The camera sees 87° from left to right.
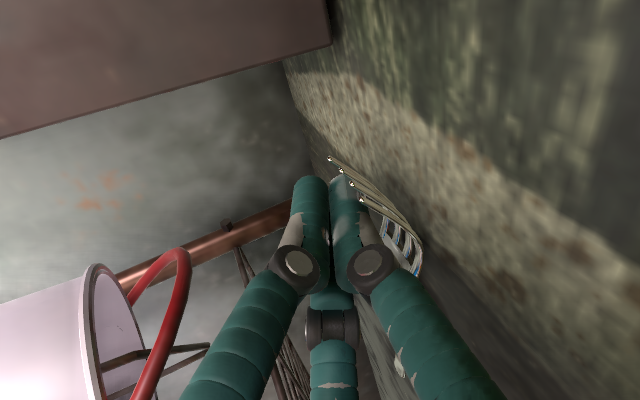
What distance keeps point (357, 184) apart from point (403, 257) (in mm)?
49

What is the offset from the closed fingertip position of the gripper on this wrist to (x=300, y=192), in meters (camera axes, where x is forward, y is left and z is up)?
(-0.007, 0.011, 0.007)

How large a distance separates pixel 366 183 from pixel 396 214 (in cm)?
1.4

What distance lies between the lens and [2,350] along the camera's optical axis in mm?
87

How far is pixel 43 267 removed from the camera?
0.666 ft

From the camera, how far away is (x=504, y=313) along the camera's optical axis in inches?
3.28

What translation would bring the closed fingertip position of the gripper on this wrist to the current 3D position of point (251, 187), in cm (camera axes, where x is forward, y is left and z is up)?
(9.7, 4.9, 1.3)

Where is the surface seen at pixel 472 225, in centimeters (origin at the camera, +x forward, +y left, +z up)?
(8.0, -3.6, -0.6)

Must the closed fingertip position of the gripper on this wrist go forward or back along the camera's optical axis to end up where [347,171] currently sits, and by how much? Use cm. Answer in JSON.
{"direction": "back", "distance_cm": 3.4}

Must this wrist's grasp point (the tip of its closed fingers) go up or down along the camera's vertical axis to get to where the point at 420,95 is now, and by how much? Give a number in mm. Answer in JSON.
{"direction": "up", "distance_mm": 29}

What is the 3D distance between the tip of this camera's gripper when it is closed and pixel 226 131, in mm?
104

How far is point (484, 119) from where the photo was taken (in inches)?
2.46

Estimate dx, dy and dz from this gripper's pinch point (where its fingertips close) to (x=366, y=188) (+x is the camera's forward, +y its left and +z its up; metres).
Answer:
(-0.034, -0.010, 0.008)

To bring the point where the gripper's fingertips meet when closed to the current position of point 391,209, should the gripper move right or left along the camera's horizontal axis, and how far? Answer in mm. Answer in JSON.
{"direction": "right", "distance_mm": 18}

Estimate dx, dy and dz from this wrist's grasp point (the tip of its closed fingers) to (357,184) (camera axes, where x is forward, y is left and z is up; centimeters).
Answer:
(-3.9, -0.7, 0.9)

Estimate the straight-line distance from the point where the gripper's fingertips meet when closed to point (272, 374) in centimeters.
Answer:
8.1

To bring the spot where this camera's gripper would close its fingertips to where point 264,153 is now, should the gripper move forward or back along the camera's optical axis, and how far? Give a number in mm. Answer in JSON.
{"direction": "forward", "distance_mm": 88}

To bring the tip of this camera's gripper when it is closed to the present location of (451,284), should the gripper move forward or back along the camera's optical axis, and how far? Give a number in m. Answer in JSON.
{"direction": "back", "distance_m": 0.025}

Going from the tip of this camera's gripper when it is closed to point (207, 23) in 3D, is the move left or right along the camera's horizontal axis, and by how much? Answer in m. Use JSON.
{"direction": "left", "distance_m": 0.035}
